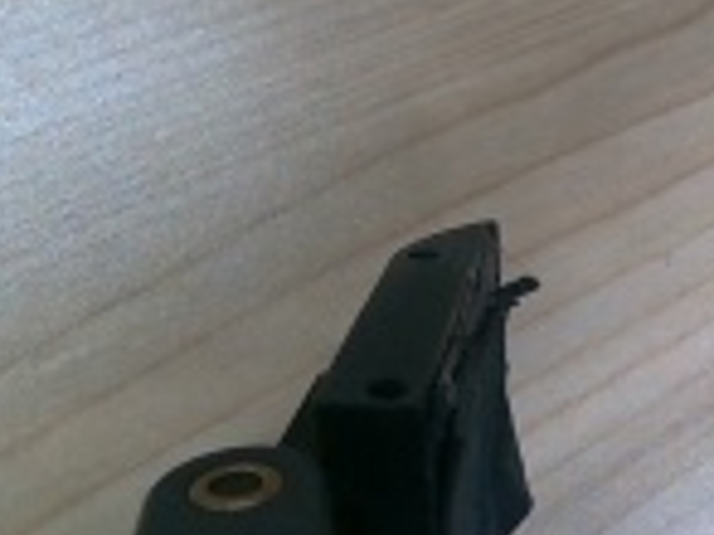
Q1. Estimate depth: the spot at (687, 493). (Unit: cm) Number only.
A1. 13.5

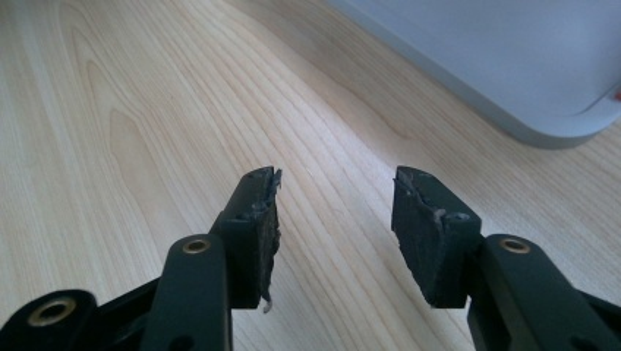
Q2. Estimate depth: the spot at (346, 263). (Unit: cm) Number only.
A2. 14.4

